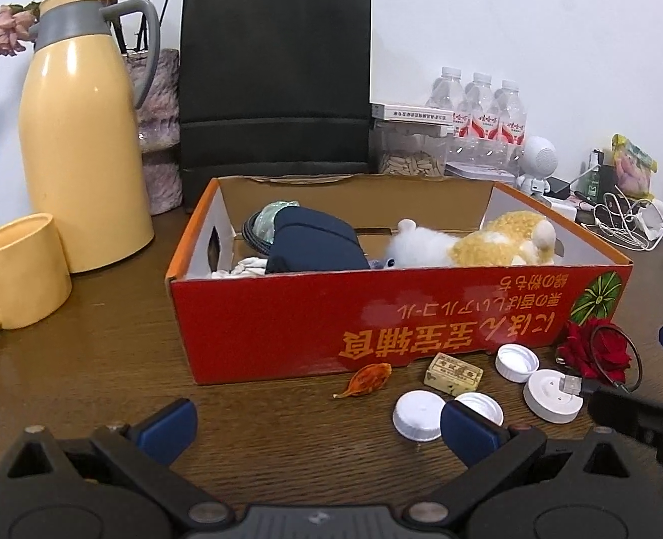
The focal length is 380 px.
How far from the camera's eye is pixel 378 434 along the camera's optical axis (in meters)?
0.177

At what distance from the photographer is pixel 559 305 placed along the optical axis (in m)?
0.224

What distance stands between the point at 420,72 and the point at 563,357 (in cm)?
52.9

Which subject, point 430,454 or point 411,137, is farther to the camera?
point 411,137

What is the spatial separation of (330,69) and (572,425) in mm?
468

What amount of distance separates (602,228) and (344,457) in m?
0.624

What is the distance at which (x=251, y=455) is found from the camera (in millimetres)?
163

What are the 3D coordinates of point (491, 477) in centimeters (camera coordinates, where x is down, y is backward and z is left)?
(4.3, -6.5, -3.5)

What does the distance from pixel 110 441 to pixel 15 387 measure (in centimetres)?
19.8

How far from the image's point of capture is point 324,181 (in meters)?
0.387

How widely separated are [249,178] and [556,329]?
313 mm

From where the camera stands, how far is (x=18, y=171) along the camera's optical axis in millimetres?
492

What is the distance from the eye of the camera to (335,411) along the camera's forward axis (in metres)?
0.191

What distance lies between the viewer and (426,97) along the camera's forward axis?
0.588m

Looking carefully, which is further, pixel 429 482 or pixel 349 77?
pixel 349 77

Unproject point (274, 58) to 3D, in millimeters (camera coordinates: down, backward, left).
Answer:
(-281, -431, 71)

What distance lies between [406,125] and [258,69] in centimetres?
20.9

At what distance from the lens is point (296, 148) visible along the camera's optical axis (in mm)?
487

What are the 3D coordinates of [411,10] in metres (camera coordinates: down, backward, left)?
(-0.444, -0.512, -0.136)

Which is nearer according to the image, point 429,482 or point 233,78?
point 429,482

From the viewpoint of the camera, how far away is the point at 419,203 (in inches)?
16.41

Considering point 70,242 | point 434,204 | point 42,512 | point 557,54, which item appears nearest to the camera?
point 42,512

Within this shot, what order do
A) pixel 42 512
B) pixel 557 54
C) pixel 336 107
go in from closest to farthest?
pixel 42 512
pixel 336 107
pixel 557 54
